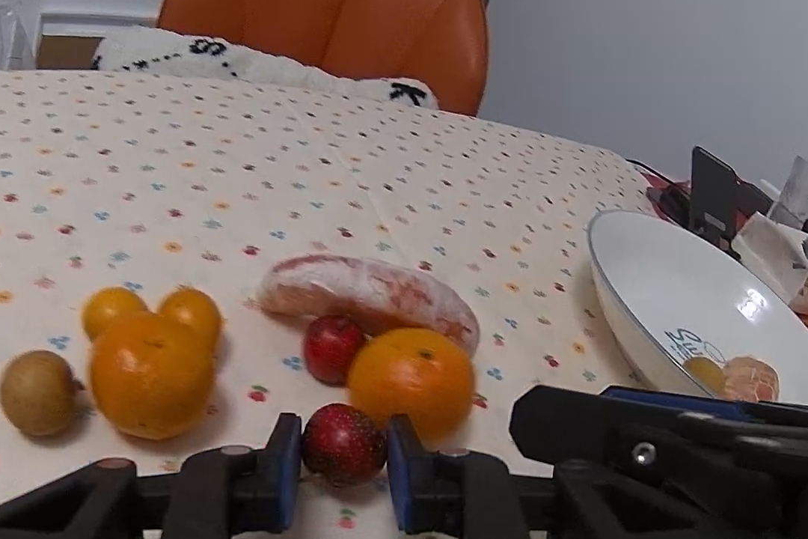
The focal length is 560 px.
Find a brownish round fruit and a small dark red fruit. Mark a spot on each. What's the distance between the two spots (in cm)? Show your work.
Brownish round fruit: pixel (38, 388), depth ≈ 14.4 cm
Small dark red fruit: pixel (342, 442), depth ≈ 14.5 cm
Offset in the image plane ≈ 9.0 cm
Depth offset = 14.5 − 14.4 = 0.1 cm
Total distance = √(offset in the image plane² + depth offset²) = √(9.0² + 0.1²) = 9.0 cm
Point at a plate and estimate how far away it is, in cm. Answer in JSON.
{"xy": [674, 299], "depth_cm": 32.5}
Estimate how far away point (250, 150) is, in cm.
34.8
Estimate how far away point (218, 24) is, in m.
0.721
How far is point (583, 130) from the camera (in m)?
1.287
